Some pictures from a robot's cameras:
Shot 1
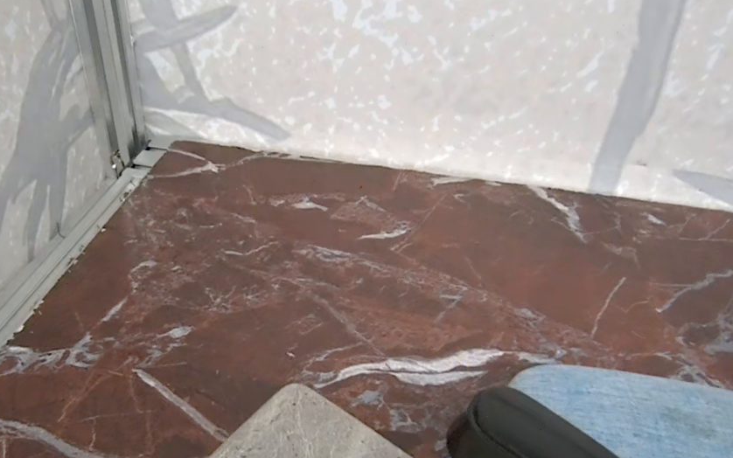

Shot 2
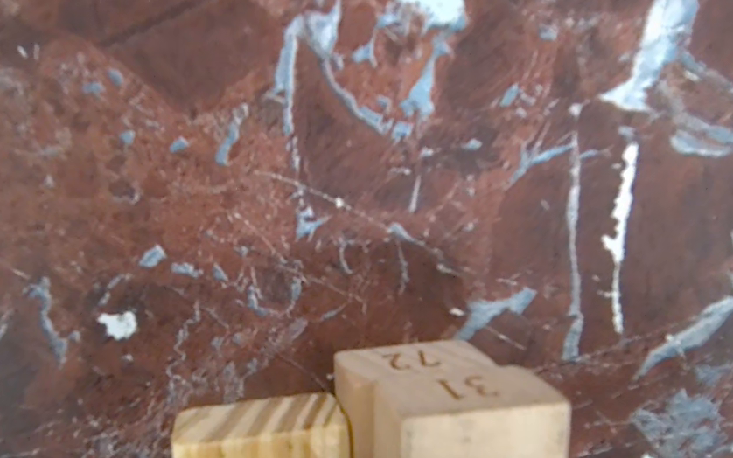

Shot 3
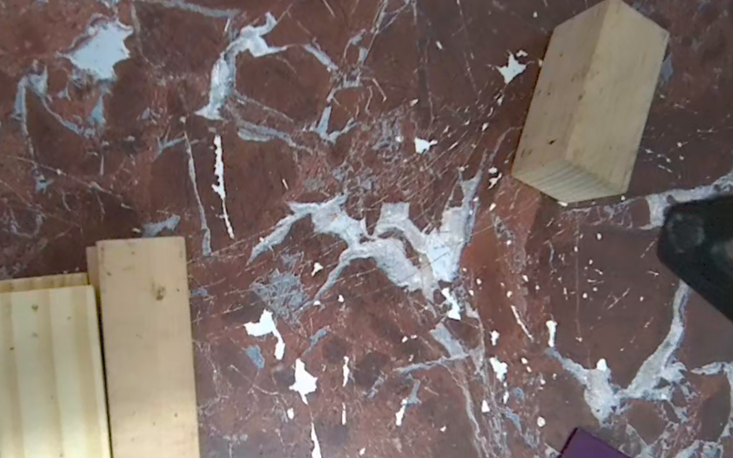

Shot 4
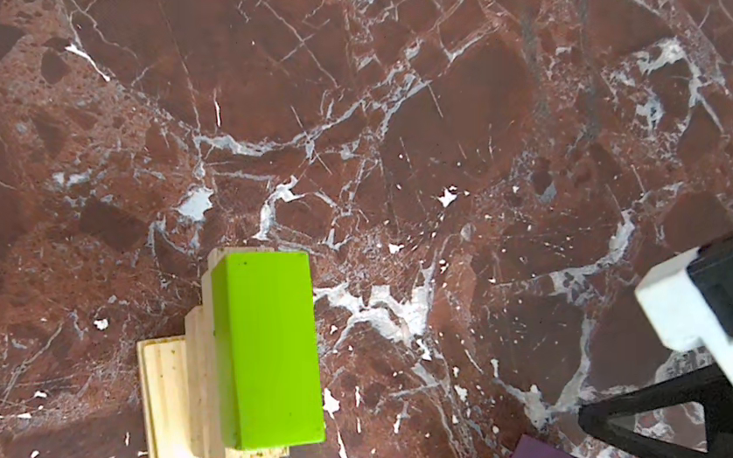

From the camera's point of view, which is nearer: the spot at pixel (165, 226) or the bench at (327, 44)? the spot at pixel (165, 226)
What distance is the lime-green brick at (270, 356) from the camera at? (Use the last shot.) 7.4 inches
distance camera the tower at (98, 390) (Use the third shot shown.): 5.9 inches
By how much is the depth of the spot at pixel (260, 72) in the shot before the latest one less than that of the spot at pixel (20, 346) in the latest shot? 1.7 inches
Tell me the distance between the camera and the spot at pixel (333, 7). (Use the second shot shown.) 4.0 inches
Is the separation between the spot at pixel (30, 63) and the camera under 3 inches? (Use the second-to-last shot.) no
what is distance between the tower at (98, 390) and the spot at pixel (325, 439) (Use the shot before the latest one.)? 3.5 inches
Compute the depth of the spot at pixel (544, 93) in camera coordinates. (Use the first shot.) 18.3 inches
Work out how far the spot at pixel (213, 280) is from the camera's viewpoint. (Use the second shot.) 4.0 inches
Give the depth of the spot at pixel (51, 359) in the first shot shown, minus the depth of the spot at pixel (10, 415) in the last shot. 1.6 inches
